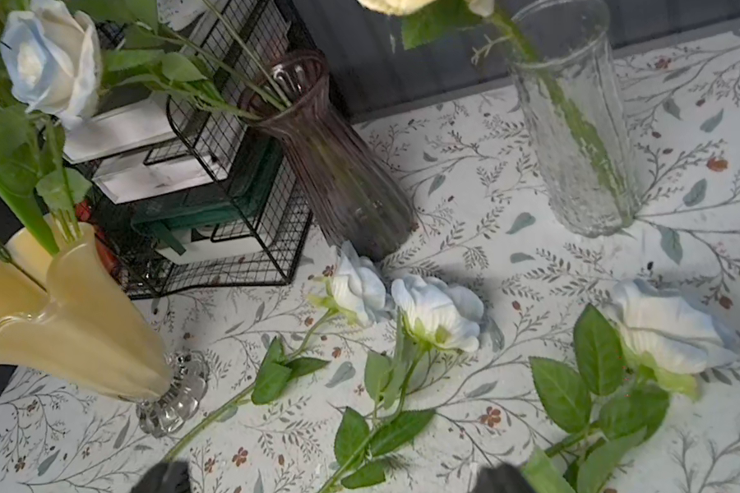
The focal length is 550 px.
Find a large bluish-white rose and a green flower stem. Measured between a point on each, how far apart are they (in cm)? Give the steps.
Large bluish-white rose: at (51, 51), depth ≈ 35.9 cm
Green flower stem: at (583, 130), depth ≈ 42.6 cm
Offset across the image ≈ 37.8 cm
Depth offset = 42.6 - 35.9 = 6.7 cm
Total distance = √(offset across the image² + depth offset²) = √(37.8² + 6.7²) = 38.4 cm
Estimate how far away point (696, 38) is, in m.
0.595
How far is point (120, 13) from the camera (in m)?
0.483
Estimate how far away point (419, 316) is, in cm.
48.3
